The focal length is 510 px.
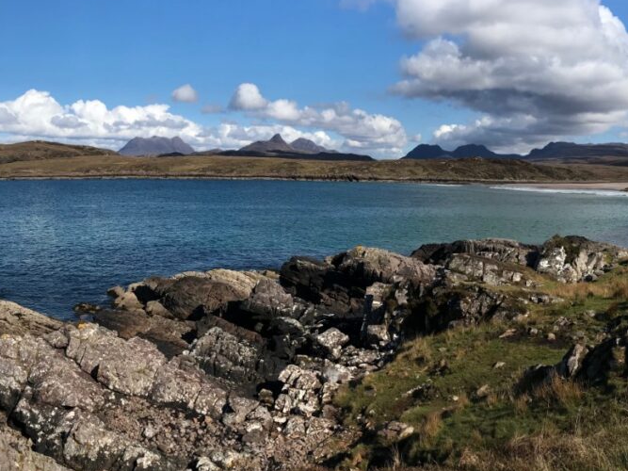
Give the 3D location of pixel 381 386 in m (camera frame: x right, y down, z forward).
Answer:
(3.11, 7.04, 24.29)

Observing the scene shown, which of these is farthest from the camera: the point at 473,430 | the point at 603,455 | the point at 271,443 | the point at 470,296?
the point at 470,296

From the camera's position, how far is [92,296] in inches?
1863

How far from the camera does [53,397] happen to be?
20.4 metres

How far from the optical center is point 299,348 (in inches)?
1310

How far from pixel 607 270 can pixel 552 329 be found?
2274cm

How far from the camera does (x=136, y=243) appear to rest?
247 feet

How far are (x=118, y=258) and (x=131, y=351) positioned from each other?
4330cm

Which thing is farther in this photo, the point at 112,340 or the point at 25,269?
the point at 25,269

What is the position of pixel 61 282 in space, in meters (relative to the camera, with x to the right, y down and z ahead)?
(-26.23, 4.86, 51.89)

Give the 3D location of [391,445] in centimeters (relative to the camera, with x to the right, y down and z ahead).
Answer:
(260, 714, 1786)

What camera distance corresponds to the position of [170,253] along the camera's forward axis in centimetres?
6777

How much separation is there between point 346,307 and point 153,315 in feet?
52.5

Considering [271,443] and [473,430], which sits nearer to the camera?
[473,430]

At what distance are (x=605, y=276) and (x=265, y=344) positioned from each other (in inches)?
1053

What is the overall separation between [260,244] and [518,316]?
51789mm

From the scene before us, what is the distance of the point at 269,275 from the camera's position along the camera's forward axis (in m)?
53.7

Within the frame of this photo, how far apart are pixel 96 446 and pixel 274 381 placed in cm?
1000

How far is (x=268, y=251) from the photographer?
70363 mm

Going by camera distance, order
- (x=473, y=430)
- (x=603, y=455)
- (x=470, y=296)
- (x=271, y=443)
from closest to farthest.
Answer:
1. (x=603, y=455)
2. (x=473, y=430)
3. (x=271, y=443)
4. (x=470, y=296)

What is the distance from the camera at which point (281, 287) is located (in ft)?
142

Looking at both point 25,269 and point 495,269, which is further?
point 25,269

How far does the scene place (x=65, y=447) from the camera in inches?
731
